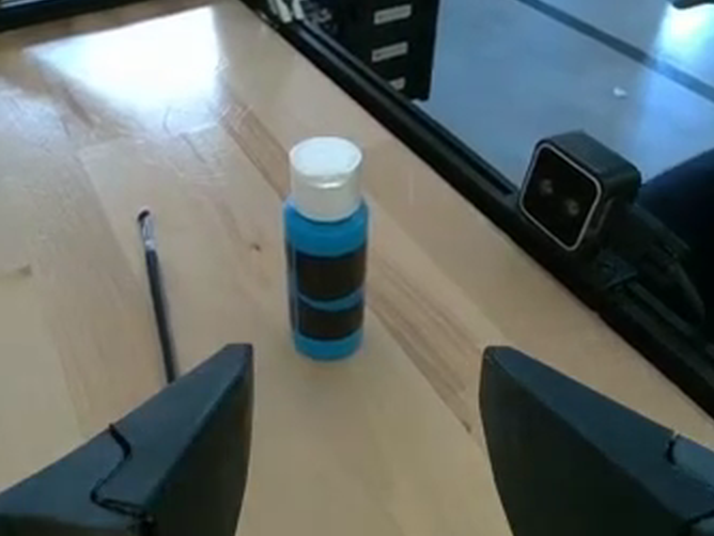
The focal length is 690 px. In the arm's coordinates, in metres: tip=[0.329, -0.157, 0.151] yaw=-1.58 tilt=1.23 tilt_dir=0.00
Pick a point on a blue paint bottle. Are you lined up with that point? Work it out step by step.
Blue paint bottle: at (326, 206)
Spot straight below the gripper: below the picture
Error right in the picture ≈ -0.003 m
Error up in the picture ≈ 0.138 m
Picture right, in the arm's axes = (cos(yaw), sin(yaw)) = (cos(-1.58), sin(-1.58)) = (-0.009, -1.000)
Picture up, in the arm's axes = (-sin(yaw), cos(yaw)) = (1.000, -0.009)
Move = error right · picture right + error up · picture up = -0.003 · (-0.009, -1.000) + 0.138 · (1.000, -0.009) = (0.138, 0.002) m
Target = tip + move = (0.329, -0.157) + (0.138, 0.002) = (0.467, -0.155) m
Distance to move = √(0.138² + 0.002²) = 0.138 m
Lined up (within 0.02 m)? 0.138 ≥ 0.02, so no
